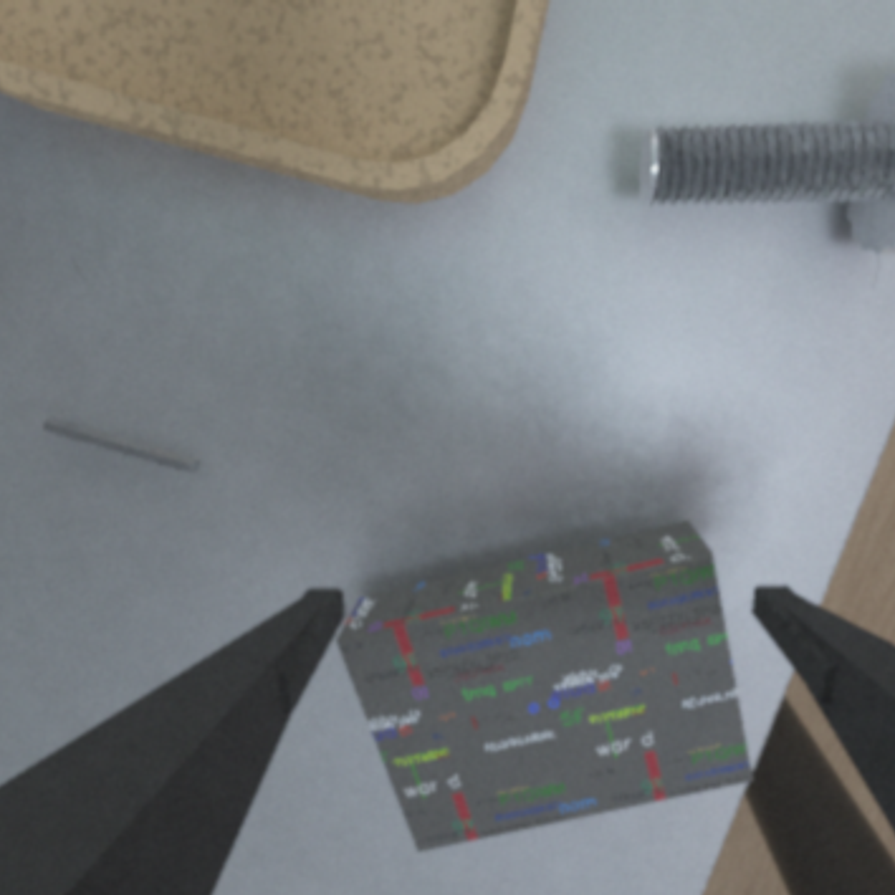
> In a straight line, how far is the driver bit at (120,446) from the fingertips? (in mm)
approximately 123 mm
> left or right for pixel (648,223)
right
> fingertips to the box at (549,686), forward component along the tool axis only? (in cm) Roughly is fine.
approximately 1 cm
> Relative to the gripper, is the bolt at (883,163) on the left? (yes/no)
no
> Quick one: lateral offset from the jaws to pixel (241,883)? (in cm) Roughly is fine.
left: 11 cm
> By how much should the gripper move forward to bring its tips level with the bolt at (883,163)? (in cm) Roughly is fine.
approximately 1 cm
